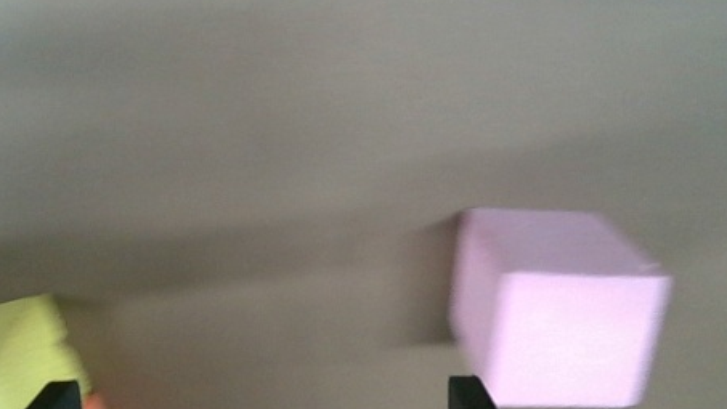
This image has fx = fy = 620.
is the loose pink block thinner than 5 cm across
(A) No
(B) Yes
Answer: (A) No
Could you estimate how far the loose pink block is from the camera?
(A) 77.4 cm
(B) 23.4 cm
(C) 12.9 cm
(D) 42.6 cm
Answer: (B) 23.4 cm
